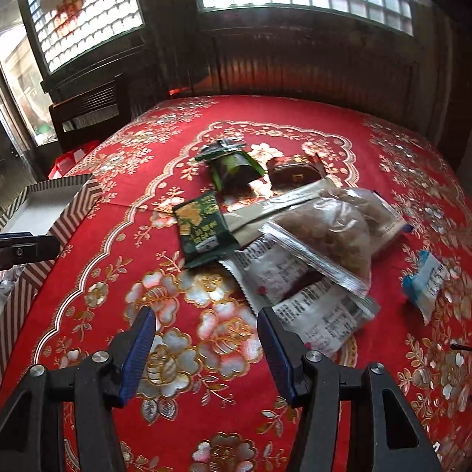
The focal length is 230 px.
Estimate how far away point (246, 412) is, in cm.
13.0
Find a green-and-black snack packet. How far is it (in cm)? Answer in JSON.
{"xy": [206, 238], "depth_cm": 21.2}
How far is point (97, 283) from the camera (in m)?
0.22
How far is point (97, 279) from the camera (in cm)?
22.5
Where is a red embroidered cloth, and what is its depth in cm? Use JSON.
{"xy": [208, 409], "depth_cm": 13.6}
